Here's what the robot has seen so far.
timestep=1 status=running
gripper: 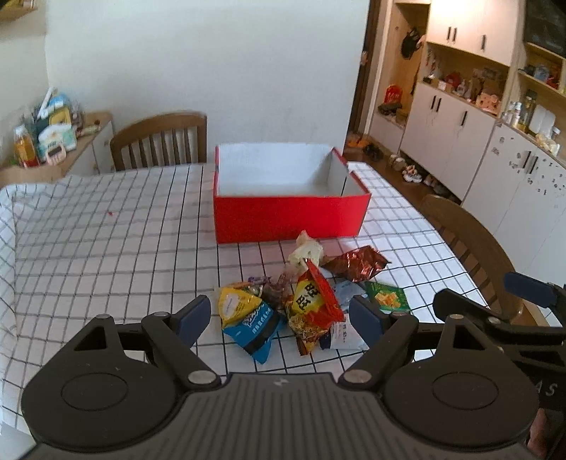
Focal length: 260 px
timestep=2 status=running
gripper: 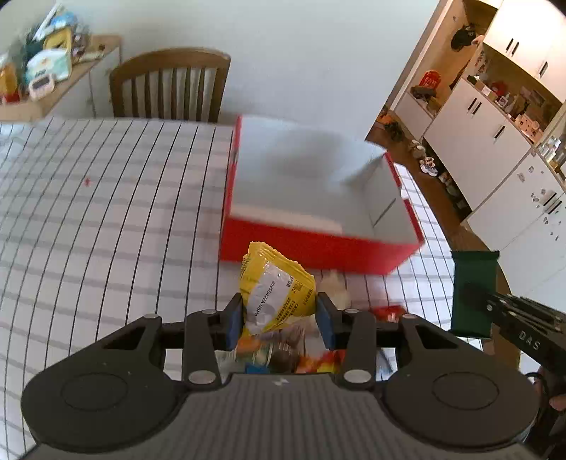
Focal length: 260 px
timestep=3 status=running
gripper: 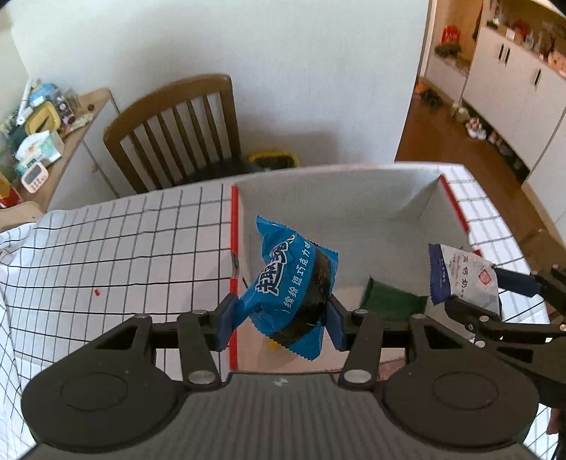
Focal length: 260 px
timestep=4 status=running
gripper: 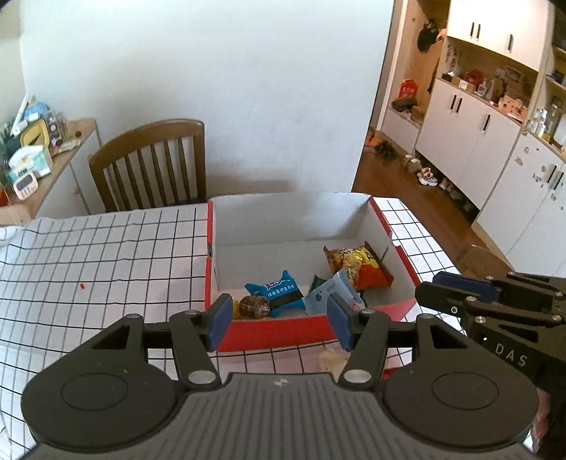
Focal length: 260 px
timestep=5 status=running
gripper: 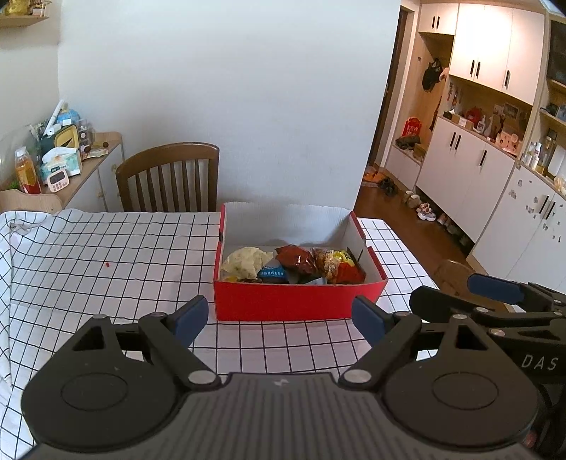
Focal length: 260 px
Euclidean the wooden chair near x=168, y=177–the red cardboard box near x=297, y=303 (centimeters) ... 89.1
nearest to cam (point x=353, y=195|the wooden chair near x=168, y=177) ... wooden chair near x=168, y=177
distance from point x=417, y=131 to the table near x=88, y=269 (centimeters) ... 332.4
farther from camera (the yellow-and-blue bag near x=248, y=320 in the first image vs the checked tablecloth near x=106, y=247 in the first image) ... checked tablecloth
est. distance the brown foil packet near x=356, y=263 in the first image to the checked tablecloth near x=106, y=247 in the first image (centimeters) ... 46.1
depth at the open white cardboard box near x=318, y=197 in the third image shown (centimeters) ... 33.7
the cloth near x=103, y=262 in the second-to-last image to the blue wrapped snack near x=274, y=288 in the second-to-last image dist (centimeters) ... 33.2
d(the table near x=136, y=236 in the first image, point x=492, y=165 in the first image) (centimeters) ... 223.8
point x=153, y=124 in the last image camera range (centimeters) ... 105.0
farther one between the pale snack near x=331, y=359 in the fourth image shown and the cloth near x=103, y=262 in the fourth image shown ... cloth
